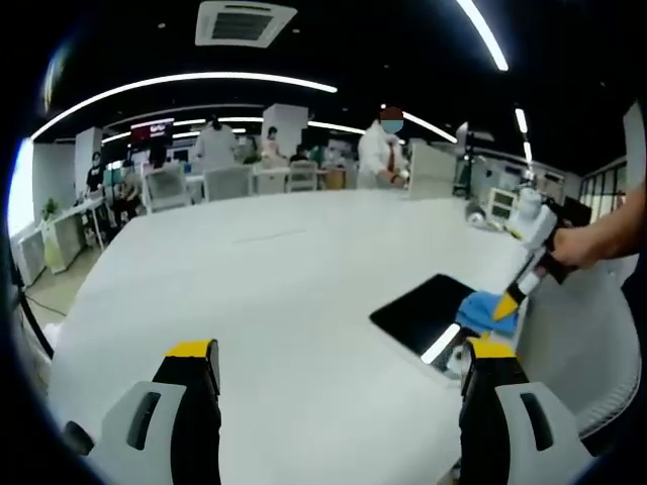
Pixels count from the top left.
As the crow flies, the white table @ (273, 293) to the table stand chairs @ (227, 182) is 1.669 m.
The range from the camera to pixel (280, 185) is 3.097 m.
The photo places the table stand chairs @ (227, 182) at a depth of 1.643 m.
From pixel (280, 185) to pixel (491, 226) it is 2.878 m.
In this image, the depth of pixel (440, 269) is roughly 0.444 m.
